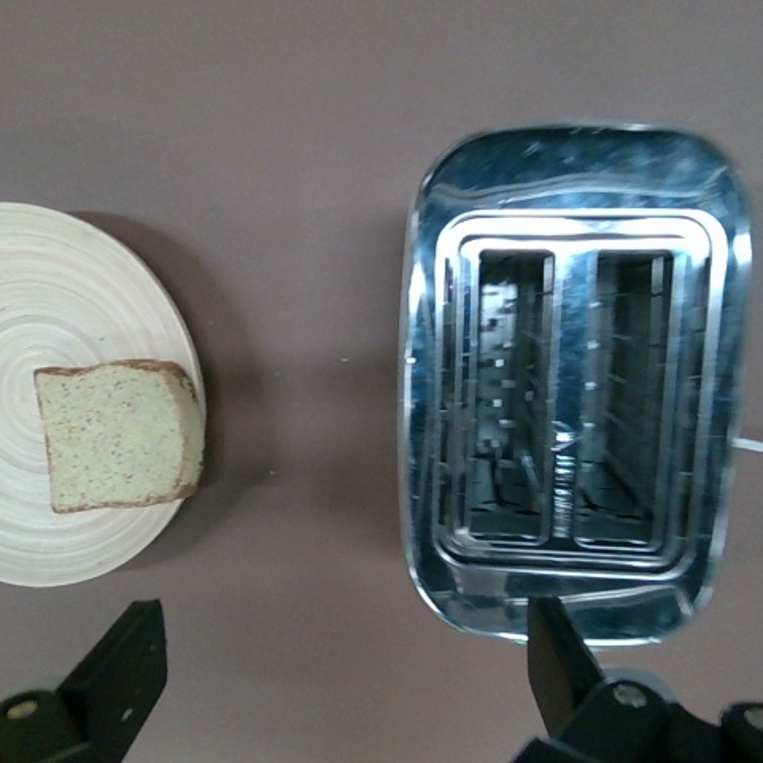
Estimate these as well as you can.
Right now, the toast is 36cm from the gripper tips.
